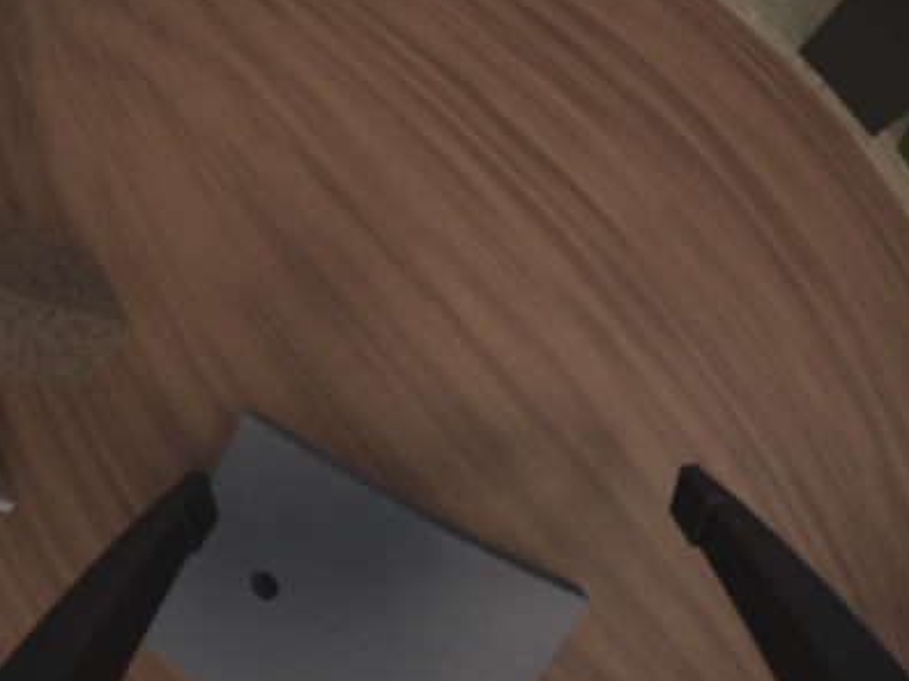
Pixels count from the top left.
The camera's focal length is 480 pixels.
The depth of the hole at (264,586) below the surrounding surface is 1.1 cm.
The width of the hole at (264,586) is 0.9 cm.
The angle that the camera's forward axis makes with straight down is 8°.
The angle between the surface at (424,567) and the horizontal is 0°.
